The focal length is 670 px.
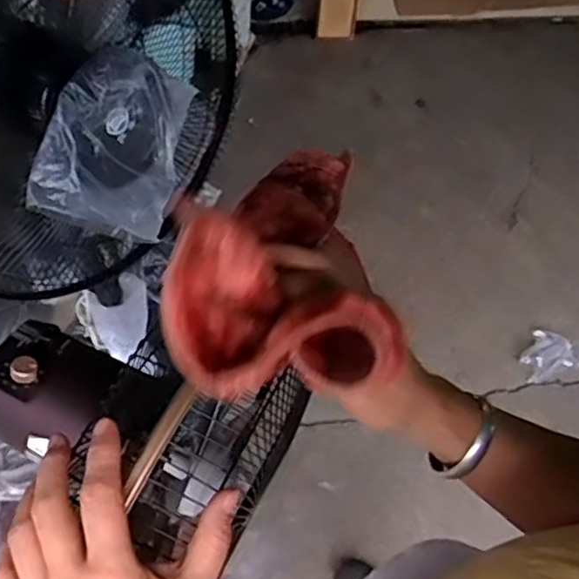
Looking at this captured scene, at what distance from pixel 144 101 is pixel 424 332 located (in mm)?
1065

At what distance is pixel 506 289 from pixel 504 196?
288 mm

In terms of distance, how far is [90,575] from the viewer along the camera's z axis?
30.6 centimetres

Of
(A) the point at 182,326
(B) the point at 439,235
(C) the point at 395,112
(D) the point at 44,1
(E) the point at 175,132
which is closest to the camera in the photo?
(A) the point at 182,326

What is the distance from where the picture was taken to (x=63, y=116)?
56.1 centimetres

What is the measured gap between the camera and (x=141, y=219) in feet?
2.103

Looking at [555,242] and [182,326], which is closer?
[182,326]

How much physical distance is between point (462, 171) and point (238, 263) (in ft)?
5.207

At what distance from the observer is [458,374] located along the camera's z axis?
1.544 meters

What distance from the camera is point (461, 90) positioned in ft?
6.376

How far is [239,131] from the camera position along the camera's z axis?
6.042 feet

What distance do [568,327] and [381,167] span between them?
2.044 feet

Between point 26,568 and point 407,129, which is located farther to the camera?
point 407,129

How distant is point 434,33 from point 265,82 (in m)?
0.531

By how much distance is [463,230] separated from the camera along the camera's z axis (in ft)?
5.632

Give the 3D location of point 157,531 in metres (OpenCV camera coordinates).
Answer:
(-0.102, 0.186, 0.503)

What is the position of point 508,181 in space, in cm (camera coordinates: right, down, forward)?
(57.8, -28.5, 181.2)

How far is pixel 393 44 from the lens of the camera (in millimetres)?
1949

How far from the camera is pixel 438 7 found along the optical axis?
8.745ft

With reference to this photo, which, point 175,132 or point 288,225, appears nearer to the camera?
point 288,225

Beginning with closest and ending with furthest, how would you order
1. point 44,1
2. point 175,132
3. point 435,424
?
point 435,424 → point 175,132 → point 44,1

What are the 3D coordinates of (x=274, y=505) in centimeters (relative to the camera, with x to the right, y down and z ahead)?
(-1.2, 17.2, 53.0)

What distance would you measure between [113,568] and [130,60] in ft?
1.434
